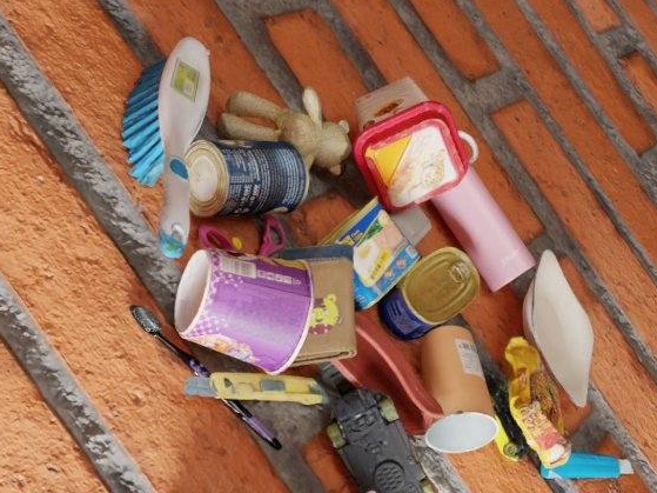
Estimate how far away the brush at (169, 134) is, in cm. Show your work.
Edge pixels: (192, 37), (162, 252)
True span across the view ~ 20.0 cm
Span in pixels = sqrt((192 - 162)**2 + (252 - 37)**2) = 217 px
Focal length ~ 1080 px
Distance from the camera = focal length * true span / span in pixels = 1080 * 20.0 / 217 = 99.5 cm
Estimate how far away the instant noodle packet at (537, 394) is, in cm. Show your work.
Edge pixels: (515, 336), (551, 468)
True span across the view ~ 15.6 cm
Span in pixels = sqrt((551 - 515)**2 + (468 - 336)**2) = 137 px
Distance from the camera = focal length * true span / span in pixels = 1080 * 15.6 / 137 = 123.0 cm
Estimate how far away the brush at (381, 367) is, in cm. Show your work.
Edge pixels: (354, 326), (443, 415)
True span across the view ~ 12.6 cm
Span in pixels = sqrt((443 - 354)**2 + (415 - 326)**2) = 126 px
Distance from the camera = focal length * true span / span in pixels = 1080 * 12.6 / 126 = 108.0 cm
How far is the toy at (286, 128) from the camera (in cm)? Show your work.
Edge pixels: (227, 100), (351, 149)
True span across the view ~ 14.5 cm
Span in pixels = sqrt((351 - 227)**2 + (149 - 100)**2) = 133 px
Distance from the camera = focal length * true span / span in pixels = 1080 * 14.5 / 133 = 117.7 cm
